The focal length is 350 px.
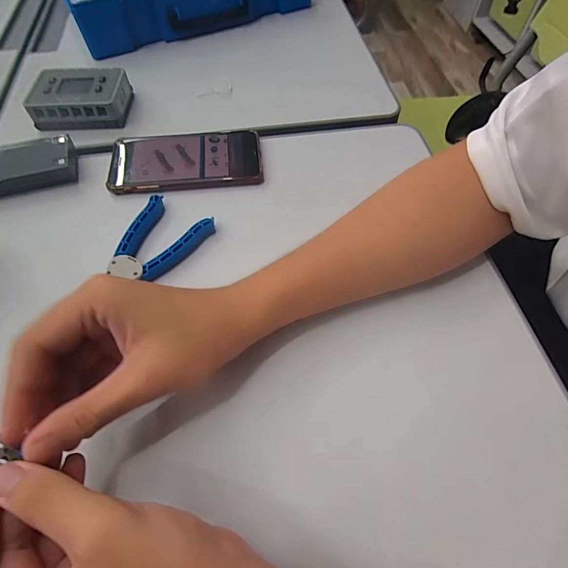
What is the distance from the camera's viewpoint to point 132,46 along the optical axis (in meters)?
0.51

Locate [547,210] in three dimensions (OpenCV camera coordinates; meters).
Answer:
(0.203, -0.056, 0.272)

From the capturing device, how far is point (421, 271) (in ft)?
0.93

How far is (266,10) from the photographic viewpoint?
55.3 centimetres

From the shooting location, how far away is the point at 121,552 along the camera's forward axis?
147 mm

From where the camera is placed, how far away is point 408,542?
224 millimetres

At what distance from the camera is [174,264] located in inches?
12.37

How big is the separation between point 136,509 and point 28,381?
0.09 meters

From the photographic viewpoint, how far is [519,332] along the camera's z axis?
0.29m

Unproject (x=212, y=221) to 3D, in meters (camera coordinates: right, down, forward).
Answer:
(-0.067, -0.059, 0.333)

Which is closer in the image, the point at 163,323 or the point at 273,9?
the point at 163,323

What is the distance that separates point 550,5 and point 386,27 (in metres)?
1.20

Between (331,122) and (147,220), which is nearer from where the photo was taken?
(147,220)

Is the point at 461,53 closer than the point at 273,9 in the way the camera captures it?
No

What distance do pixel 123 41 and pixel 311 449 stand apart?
57.4 cm

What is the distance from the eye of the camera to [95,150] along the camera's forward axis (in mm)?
398

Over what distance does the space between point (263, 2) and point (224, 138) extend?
0.31 meters

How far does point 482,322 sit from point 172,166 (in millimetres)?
335

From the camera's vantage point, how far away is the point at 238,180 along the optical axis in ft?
1.20

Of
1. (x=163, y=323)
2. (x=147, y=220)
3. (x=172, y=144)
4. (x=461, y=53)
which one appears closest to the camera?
(x=163, y=323)

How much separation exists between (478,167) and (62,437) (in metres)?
0.33

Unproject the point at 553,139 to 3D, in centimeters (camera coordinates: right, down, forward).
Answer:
(18.1, -9.7, 23.8)

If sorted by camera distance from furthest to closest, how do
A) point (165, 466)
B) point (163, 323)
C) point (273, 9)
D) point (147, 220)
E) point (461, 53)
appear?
1. point (461, 53)
2. point (273, 9)
3. point (147, 220)
4. point (165, 466)
5. point (163, 323)
